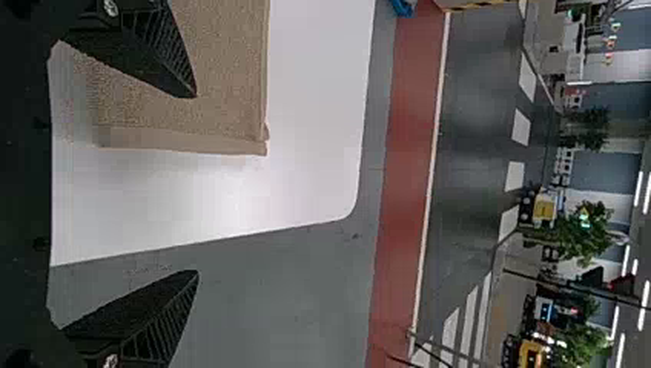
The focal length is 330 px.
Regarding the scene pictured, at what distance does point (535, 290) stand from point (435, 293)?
270.76 inches

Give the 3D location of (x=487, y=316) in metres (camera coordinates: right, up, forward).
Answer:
(2.724, -2.331, 5.746)

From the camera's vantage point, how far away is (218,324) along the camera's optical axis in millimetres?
1331

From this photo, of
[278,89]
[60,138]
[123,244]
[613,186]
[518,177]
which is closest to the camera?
[60,138]

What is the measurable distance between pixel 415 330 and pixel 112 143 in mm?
3365

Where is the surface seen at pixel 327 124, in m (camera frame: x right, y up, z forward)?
(-0.004, 0.077, 0.445)

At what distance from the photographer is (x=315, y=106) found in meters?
0.422

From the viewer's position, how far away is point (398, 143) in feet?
7.862

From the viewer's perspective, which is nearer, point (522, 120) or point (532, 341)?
point (522, 120)

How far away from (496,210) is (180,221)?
5.946 metres

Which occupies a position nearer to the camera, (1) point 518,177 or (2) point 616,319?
(1) point 518,177

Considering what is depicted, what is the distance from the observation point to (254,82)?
33.6cm

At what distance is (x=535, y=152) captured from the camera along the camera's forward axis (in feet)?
27.473

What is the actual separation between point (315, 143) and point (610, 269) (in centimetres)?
1143.6

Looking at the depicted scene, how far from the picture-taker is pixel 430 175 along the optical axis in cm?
297.9

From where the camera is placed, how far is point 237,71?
12.53 inches

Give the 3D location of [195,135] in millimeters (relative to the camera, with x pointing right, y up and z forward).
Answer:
(-114, 40, 282)

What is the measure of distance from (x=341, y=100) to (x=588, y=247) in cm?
903.7

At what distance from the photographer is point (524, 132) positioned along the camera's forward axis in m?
6.764

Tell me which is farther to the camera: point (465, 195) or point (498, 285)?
point (498, 285)

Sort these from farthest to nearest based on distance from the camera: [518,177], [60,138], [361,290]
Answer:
[518,177]
[361,290]
[60,138]

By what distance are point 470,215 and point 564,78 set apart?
8.227m

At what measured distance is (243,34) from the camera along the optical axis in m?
0.319
